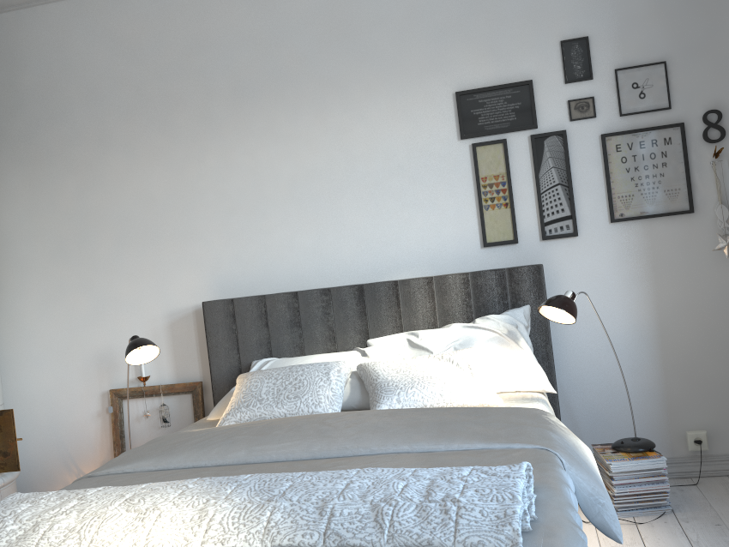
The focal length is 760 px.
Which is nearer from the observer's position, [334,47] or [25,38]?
[334,47]

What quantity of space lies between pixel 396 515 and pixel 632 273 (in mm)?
2301

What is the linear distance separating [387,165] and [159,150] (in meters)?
1.23

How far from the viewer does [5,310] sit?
4235 mm

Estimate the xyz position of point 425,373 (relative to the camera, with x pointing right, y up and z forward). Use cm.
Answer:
(24, -39, 301)

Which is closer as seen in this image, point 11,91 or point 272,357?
point 272,357

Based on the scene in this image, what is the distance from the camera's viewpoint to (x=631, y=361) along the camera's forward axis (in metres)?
3.56

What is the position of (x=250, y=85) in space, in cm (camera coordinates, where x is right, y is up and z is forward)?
(-59, 97, 390)

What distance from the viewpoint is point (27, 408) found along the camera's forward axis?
13.9ft

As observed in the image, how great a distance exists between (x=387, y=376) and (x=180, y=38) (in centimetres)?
217

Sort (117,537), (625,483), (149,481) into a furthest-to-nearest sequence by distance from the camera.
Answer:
(625,483), (149,481), (117,537)

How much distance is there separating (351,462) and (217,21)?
262 centimetres

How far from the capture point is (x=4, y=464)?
3777 mm

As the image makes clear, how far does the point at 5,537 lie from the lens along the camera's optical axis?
183cm

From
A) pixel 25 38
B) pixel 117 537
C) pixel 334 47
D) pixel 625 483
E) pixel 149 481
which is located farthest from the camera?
pixel 25 38

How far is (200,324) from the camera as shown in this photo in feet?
13.1

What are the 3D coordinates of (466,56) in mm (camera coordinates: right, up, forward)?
(491, 1051, 3673)

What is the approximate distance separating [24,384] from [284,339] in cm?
160

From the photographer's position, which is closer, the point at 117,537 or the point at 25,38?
the point at 117,537

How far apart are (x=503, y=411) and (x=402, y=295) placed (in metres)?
1.06

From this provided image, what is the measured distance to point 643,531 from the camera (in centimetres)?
290

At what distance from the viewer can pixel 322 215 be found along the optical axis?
3844 mm

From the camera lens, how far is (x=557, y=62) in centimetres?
359
